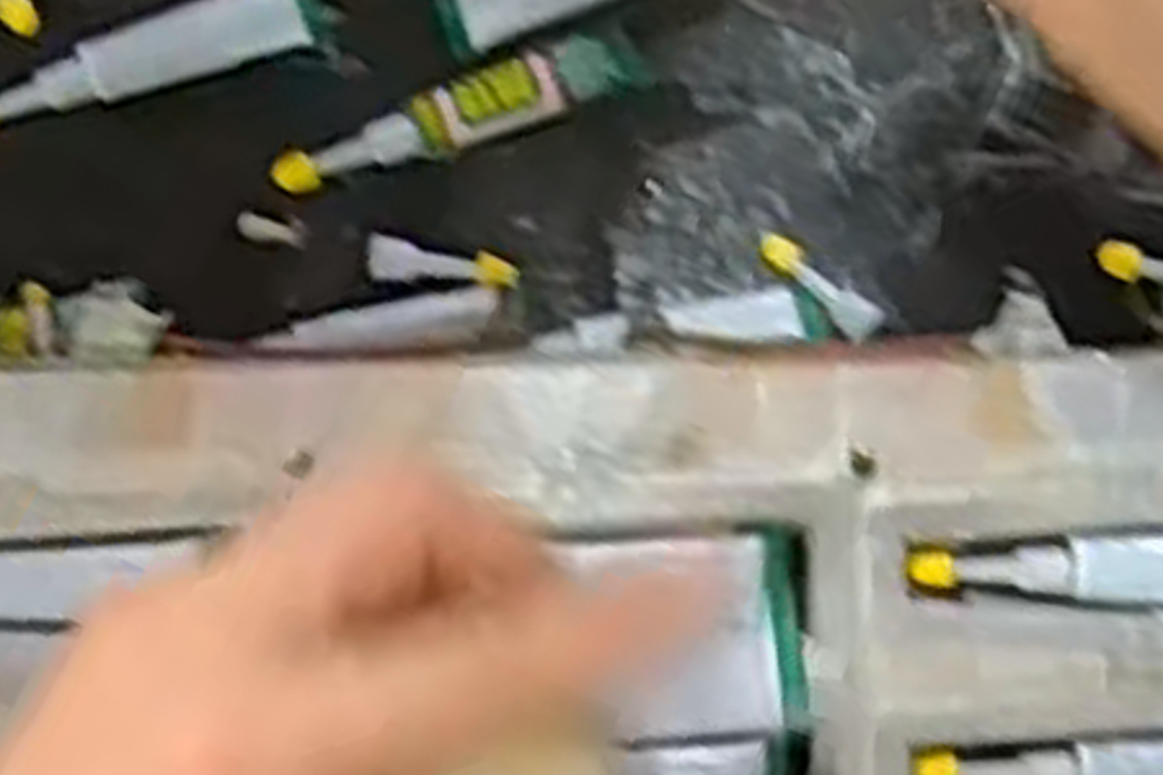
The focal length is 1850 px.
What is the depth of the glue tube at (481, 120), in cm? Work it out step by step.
Opposite edges: (279, 187), (632, 46)
Physical size ≈ 8.7 cm
Apparent size = √((632 - 279)² + (187 - 46)²) = 380 px
Depth = focal length · physical size / apparent size = 1850 · 8.7 / 380 = 42.4 cm
